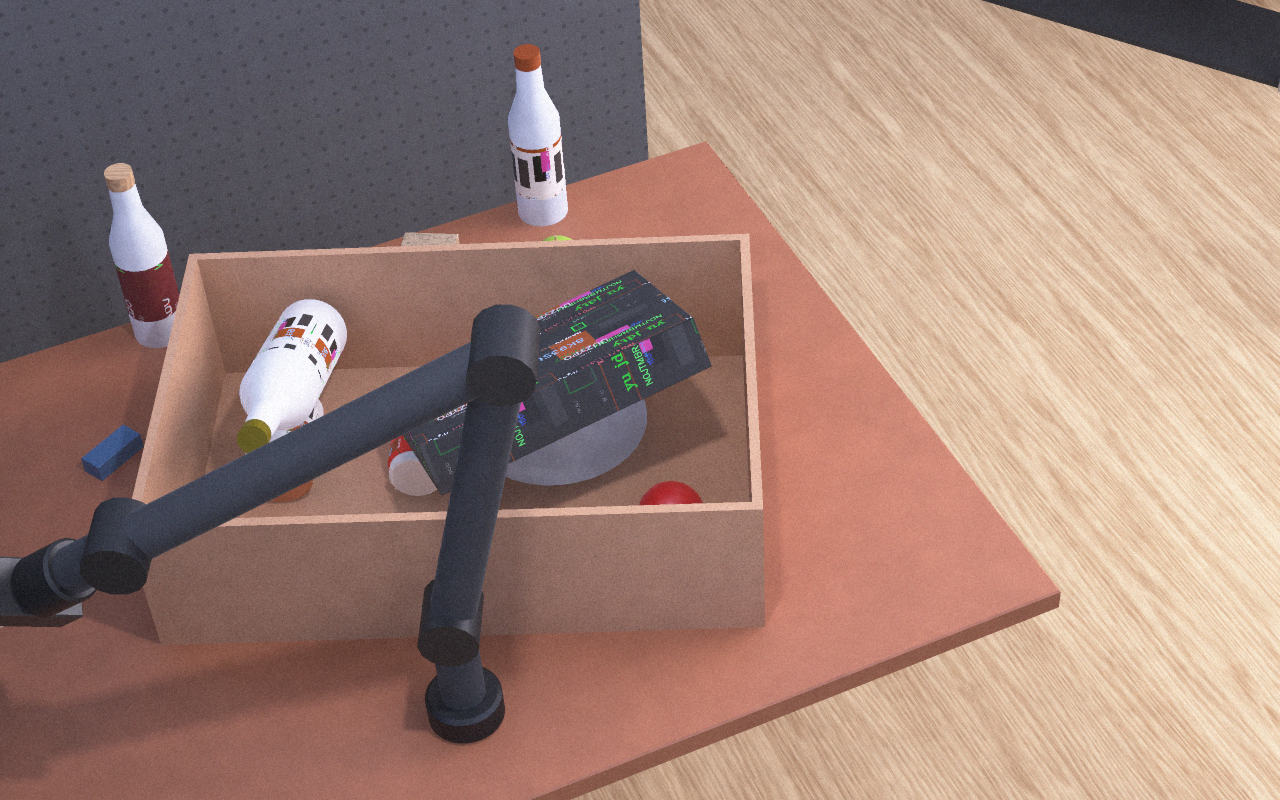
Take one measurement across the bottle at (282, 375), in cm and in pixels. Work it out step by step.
Physical size ≈ 7.3 cm
Edge pixels: (255, 359), (318, 397)
Size in pixels = √((318 − 255)² + (397 − 359)²) = 74 px
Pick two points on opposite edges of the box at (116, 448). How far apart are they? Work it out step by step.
Physical size ≈ 6.9 cm
Edge pixels: (87, 472), (137, 432)
Size in pixels = √((137 − 87)² + (472 − 432)²) = 64 px
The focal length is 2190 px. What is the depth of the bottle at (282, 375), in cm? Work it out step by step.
Distance = focal length × physical size / size in pixels = 2190 × 7.3 / 74 = 216.0 cm
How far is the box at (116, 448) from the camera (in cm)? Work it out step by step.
Distance = focal length × physical size / size in pixels = 2190 × 6.9 / 64 = 236.1 cm
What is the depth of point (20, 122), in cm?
255.7
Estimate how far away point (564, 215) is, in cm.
262.3
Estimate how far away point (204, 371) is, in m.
2.353
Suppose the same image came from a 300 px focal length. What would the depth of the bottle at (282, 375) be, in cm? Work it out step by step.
Distance = focal length × physical size / size in pixels = 300 × 7.3 / 74 = 29.6 cm
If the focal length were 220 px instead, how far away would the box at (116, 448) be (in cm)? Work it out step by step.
Distance = focal length × physical size / size in pixels = 220 × 6.9 / 64 = 23.7 cm
